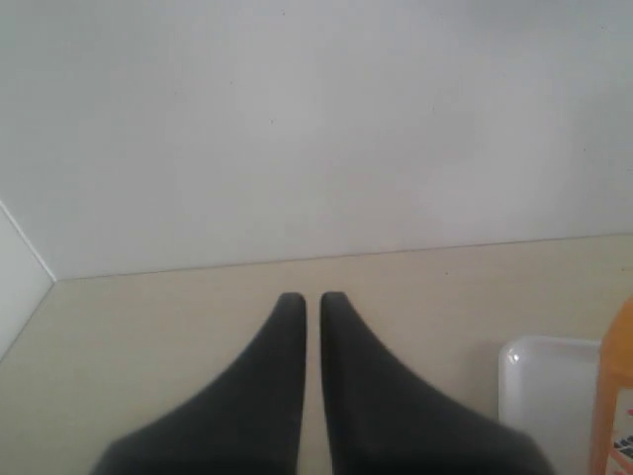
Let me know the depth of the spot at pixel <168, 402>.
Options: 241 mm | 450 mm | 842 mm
450 mm
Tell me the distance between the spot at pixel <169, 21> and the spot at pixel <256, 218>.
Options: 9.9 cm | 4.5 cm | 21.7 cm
21.7 cm
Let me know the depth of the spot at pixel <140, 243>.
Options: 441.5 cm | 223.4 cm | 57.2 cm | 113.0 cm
57.2 cm
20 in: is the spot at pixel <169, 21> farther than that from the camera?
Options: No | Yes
No
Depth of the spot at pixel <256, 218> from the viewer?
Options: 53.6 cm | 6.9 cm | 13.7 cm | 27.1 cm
53.6 cm
